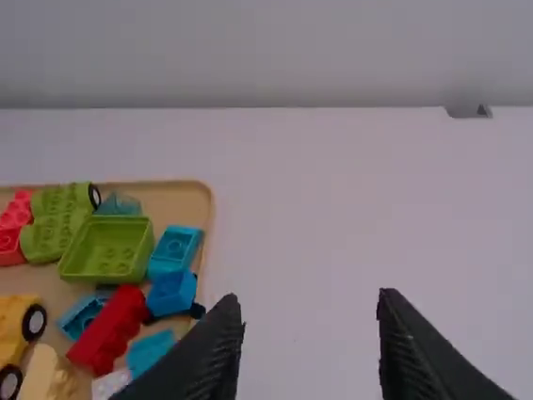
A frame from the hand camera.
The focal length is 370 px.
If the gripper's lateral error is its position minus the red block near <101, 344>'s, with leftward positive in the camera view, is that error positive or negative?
negative
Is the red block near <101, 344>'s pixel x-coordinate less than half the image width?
yes
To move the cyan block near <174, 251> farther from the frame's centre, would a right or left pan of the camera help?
right
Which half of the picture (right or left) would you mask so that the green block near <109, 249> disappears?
left
